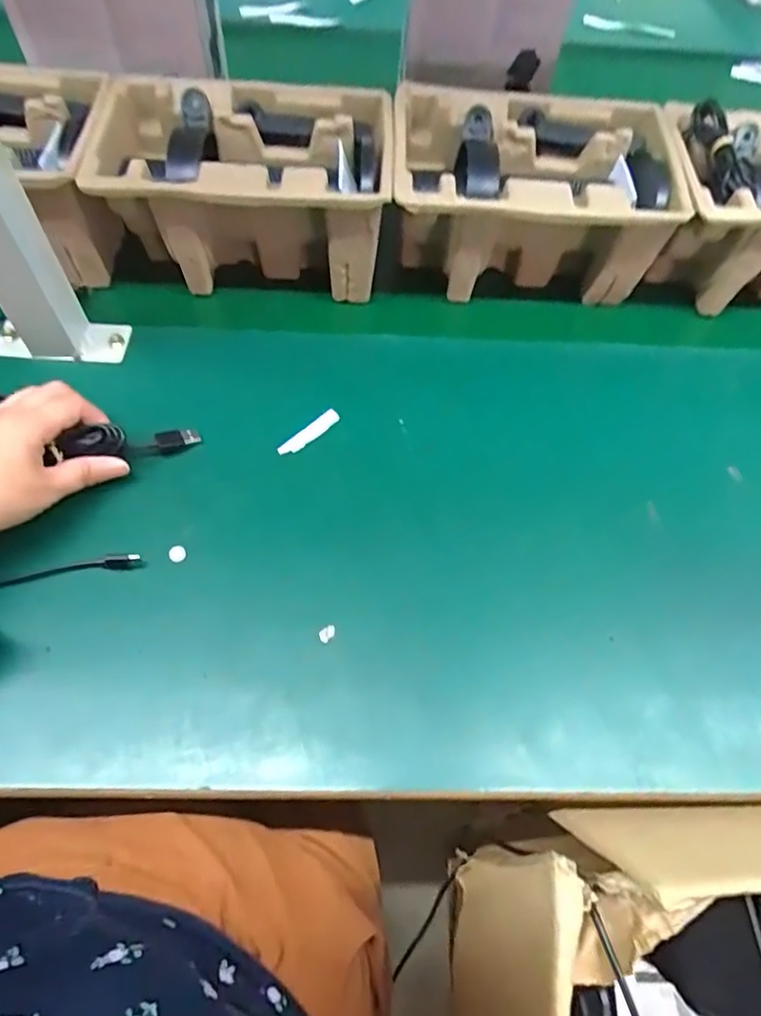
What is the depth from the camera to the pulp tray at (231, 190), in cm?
50.2
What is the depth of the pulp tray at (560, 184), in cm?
50.5
